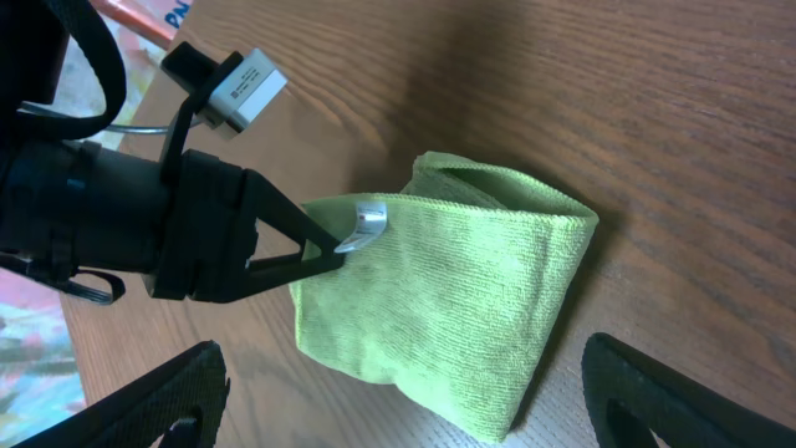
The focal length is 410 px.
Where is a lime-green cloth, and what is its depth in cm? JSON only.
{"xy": [427, 319], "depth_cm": 22.8}
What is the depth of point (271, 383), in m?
0.321
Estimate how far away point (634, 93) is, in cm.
21.9
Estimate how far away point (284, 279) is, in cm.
21.8
